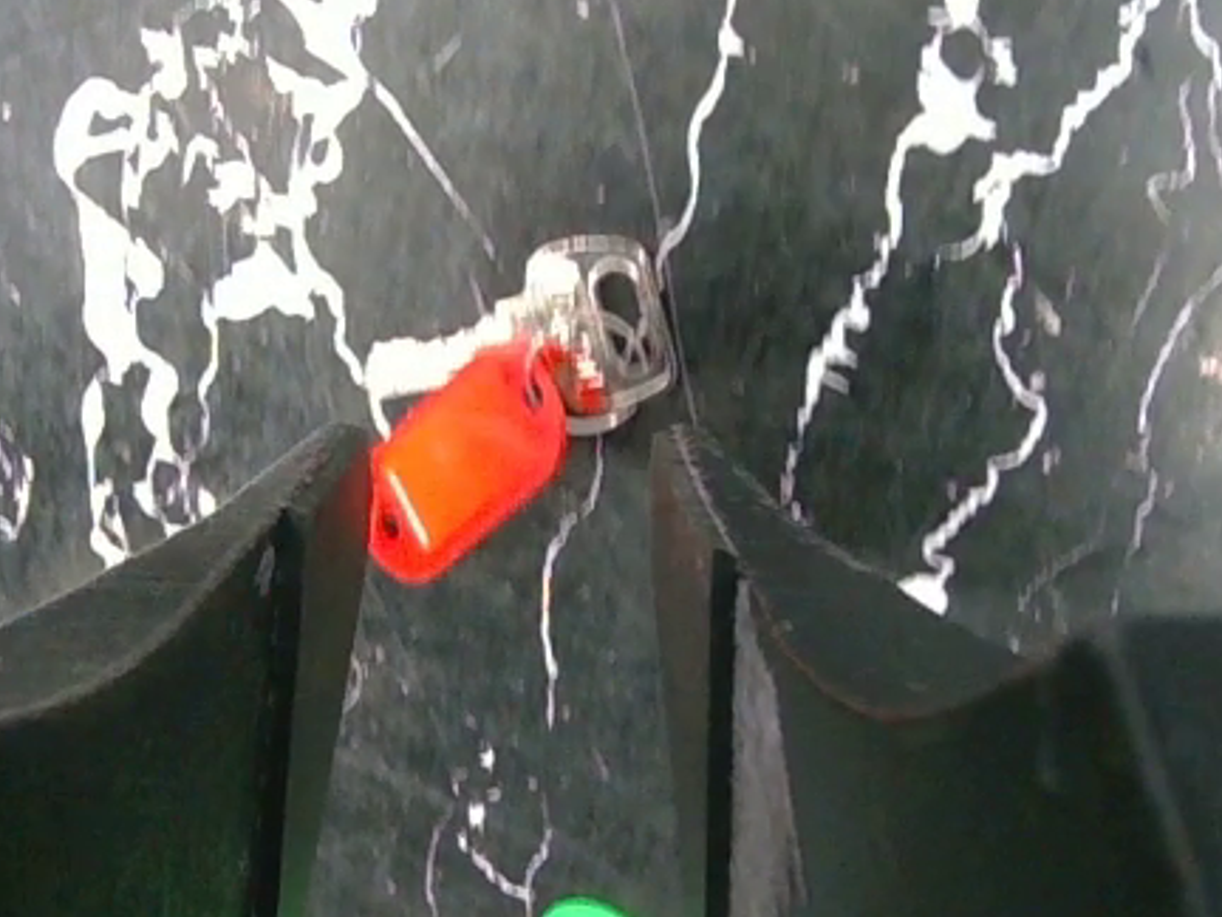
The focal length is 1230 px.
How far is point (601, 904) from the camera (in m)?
0.213
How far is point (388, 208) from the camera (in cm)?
18.7
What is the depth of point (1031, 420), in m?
0.161
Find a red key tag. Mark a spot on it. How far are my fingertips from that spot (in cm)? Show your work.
Where the fingertips would meet: pixel (502, 452), depth ≈ 14.9 cm
Red key tag: pixel (470, 457), depth ≈ 17.8 cm
Forward = object depth − fingertip depth = 17.8 − 14.9 = 2.9 cm
Right of the fingertips ≈ -0.6 cm
Down from the fingertips ≈ 0.4 cm
Straight-line distance = √(forward² + right² + down²) = √(2.9² + (-0.6)² + 0.4²) = 3.0 cm
